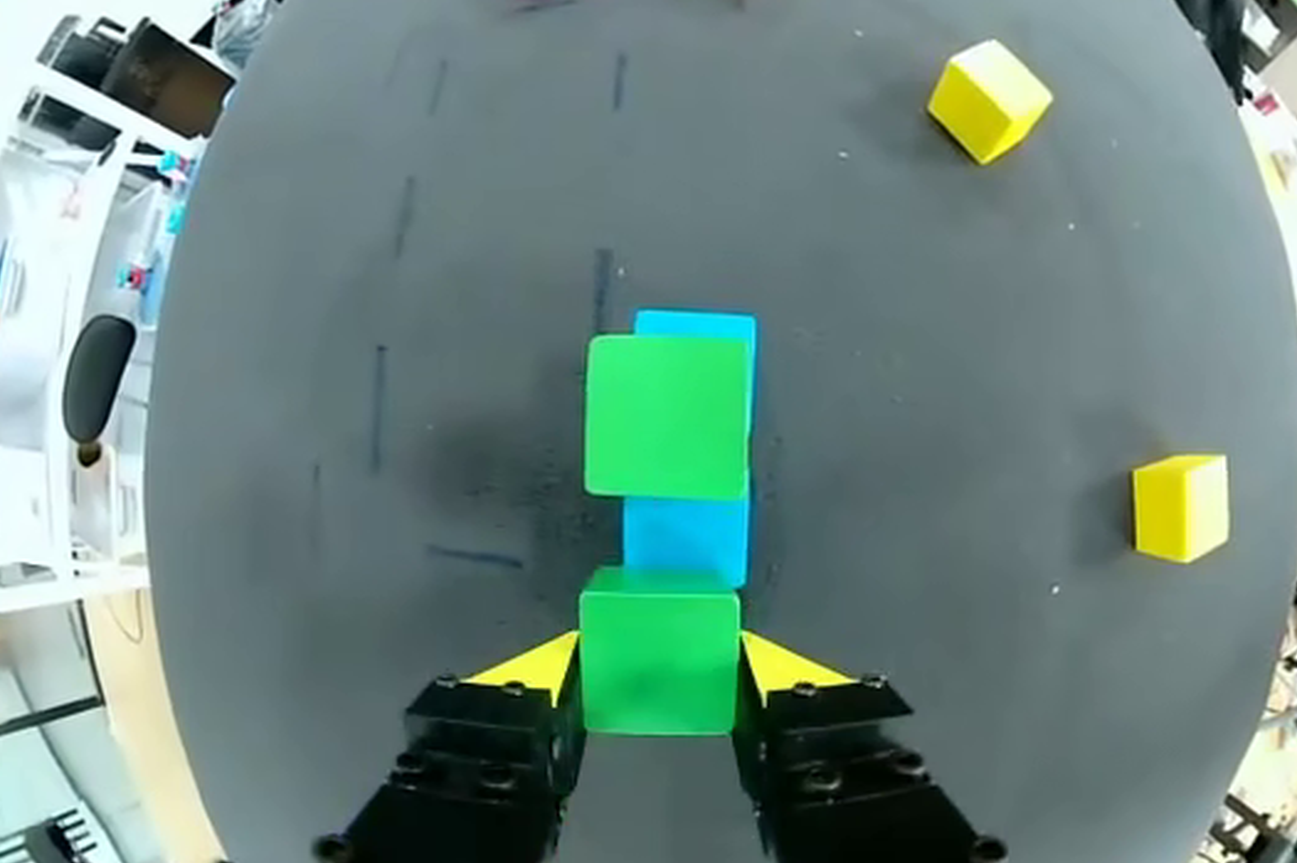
If a tool sweeps the yellow cube @ [987, 99] rightward in the camera image, does the yellow cube @ [987, 99] get closer to the green cube @ [664, 395]?
no
If pixel rows were numbered from the bottom of the photo upward, which of the yellow cube @ [987, 99] or the green cube @ [664, 395] would sit on a higher-numbered row?
the yellow cube
If the yellow cube @ [987, 99] is towed to the right on screen, is it being pulled toward the green cube @ [664, 395]?
no
